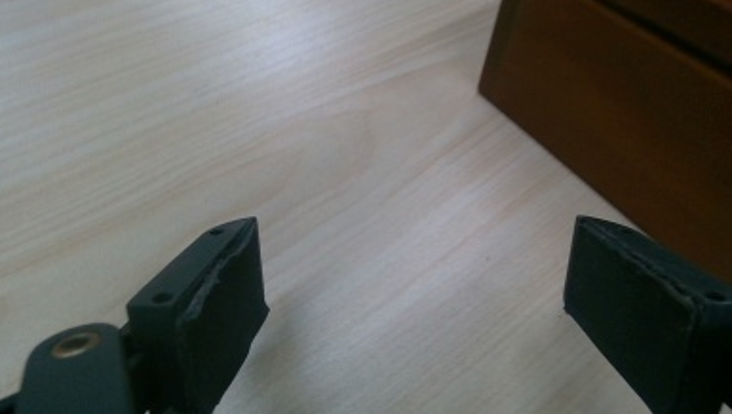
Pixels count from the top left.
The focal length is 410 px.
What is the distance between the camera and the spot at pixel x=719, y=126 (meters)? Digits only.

0.096

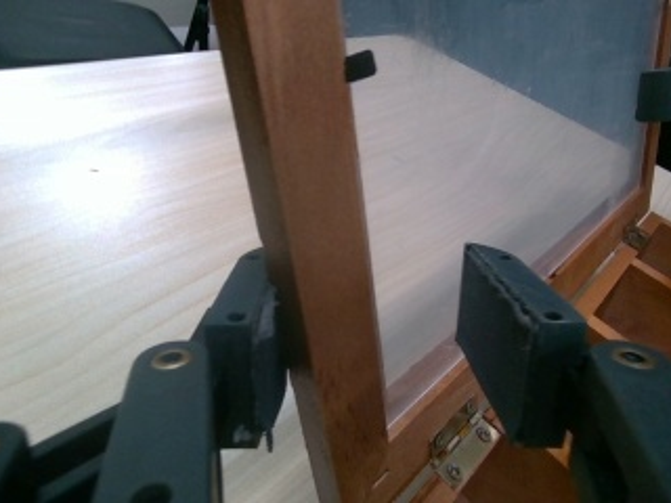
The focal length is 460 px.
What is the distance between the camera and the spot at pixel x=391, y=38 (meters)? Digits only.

0.085

